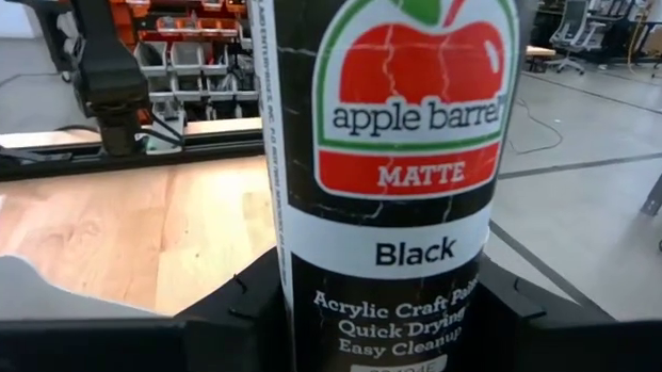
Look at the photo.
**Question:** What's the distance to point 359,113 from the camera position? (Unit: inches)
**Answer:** Point 359,113 sits about 2.0 in away.

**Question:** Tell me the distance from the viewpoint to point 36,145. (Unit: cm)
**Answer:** About 54.2 cm from the camera.

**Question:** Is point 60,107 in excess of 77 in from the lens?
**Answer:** Yes

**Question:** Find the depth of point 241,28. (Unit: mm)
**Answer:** It's about 1874 mm away.

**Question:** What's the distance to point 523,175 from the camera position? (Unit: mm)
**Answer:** I'd say 2376 mm.

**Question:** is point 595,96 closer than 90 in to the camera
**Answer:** No

